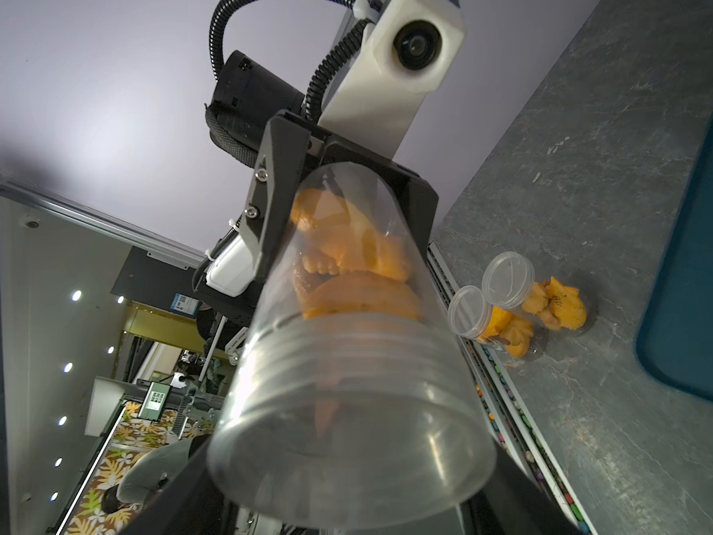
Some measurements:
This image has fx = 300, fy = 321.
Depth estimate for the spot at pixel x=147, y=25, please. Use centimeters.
about 51.4 centimeters
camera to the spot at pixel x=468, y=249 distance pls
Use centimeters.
about 62.0 centimeters
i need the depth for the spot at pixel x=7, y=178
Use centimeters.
about 61.5 centimeters
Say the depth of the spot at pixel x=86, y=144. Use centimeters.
about 59.8 centimeters
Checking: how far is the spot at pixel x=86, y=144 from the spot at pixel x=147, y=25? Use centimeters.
about 26.3 centimeters
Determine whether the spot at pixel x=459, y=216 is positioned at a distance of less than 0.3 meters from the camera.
no
